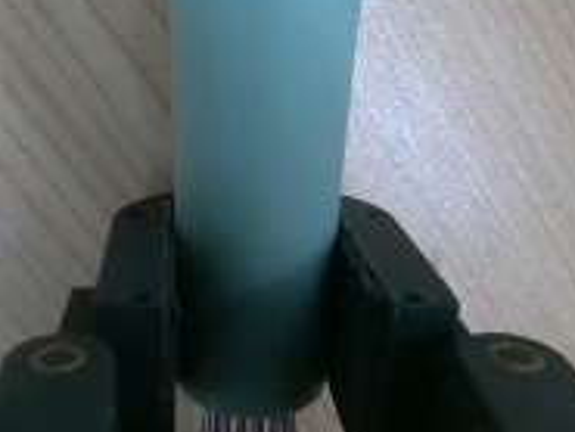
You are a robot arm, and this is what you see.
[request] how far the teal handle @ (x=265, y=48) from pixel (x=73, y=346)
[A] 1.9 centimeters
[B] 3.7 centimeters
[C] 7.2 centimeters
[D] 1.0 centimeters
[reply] B
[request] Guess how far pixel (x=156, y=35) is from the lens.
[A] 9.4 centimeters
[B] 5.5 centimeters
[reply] A
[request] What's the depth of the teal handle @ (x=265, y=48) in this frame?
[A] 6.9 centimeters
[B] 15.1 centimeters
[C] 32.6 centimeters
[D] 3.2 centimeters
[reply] A
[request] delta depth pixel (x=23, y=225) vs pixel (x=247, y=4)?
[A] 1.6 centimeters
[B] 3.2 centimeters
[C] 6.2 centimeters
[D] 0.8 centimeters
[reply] B
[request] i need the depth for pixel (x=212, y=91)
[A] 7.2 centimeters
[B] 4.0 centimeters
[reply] A
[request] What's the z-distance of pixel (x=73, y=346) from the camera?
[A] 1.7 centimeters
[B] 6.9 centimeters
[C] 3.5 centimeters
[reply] B
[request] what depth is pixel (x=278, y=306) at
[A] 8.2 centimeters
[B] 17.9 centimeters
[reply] A
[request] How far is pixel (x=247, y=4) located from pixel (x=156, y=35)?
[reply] 3.0 centimeters.
